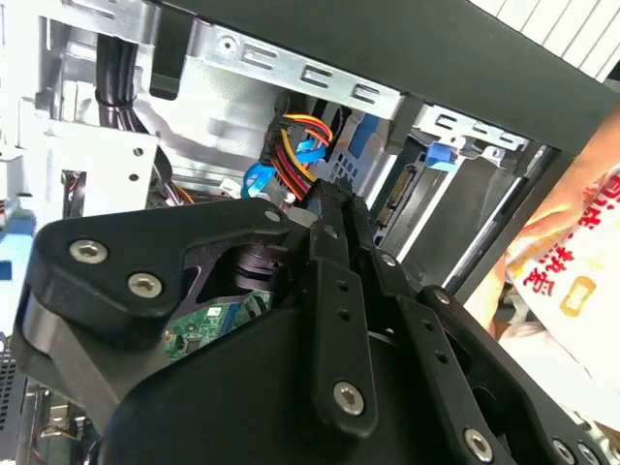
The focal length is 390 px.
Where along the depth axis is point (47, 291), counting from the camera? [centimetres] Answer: 6.5
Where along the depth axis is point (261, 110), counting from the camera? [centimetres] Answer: 31.2
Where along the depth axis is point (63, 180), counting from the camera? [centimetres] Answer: 12.9
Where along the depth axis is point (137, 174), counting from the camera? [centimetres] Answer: 13.8
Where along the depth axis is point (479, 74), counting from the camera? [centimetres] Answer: 15.9
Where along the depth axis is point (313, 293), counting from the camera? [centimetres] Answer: 8.6
